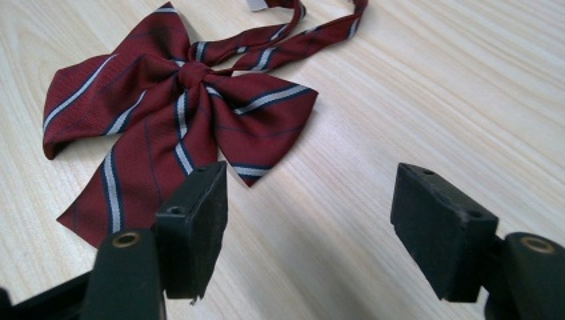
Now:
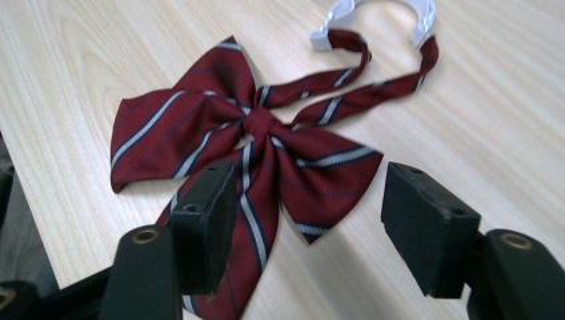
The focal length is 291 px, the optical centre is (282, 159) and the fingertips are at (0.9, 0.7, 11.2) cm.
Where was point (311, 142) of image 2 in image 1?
[243, 84]
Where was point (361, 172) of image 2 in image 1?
[296, 110]
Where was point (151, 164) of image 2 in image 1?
[83, 123]
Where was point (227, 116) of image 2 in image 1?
[161, 71]
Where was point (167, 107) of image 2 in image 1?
[101, 68]
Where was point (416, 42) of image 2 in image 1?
out of view
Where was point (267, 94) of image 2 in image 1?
[202, 50]
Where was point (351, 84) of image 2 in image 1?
[286, 36]
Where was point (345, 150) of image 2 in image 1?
[280, 90]
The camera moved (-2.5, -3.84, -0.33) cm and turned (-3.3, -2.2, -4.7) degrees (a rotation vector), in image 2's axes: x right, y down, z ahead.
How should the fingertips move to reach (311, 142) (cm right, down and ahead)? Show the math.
In image 1: (243, 84)
Lens distortion: small
Without the rotation = (243, 84) rotated by (3.3, 2.2, 4.7) degrees = (261, 64)
Disparity in y = 64 − 142 = -78 px
Pixels from centre = 64 − 159 = -95 px
Depth = (focal length × move down − pixels from centre × move ahead) ÷ disparity = (291 × (-3.84) − (-95) × (-0.33)) ÷ (-78) = (-1117.44 − 31.35) ÷ (-78) = -1148.79 ÷ (-78) = 14.7 cm
Right of the camera = (x − centre x) × depth ÷ focal length = (311 − 282) × 14.7 ÷ 291 = 1.5 cm
Down from the camera = (y − centre y) × depth ÷ focal length = (142 − 159) × 14.7 ÷ 291 = -0.9 cm
From the fingertips = (right, down, depth) − fingertips = (1.5, -0.9, 14.7) − (0.9, 0.7, 11.2) = (0.6, -1.6, 3.5) cm
Between the fingers? no
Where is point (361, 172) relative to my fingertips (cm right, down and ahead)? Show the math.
In image 1: (296, 110)
Lens distortion: small
Without the rotation = (296, 110) rotated by (3.3, 2.2, 4.7) degrees = (312, 94)
Disparity in y = 94 − 172 = -78 px
Pixels from centre = 94 − 159 = -65 px
Depth = (focal length × move down − pixels from centre × move ahead) ÷ disparity = (291 × (-3.84) − (-65) × (-0.33)) ÷ (-78) = (-1117.44 − 21.45) ÷ (-78) = -1138.89 ÷ (-78) = 14.6 cm
Right of the camera = (x − centre x) × depth ÷ focal length = (361 − 282) × 14.6 ÷ 291 = 4.0 cm
Down from the camera = (y − centre y) × depth ÷ focal length = (172 − 159) × 14.6 ÷ 291 = 0.7 cm
From the fingertips = (right, down, depth) − fingertips = (4.0, 0.7, 14.6) − (0.9, 0.7, 11.2) = (3.1, 0.0, 3.4) cm
Between the fingers? no
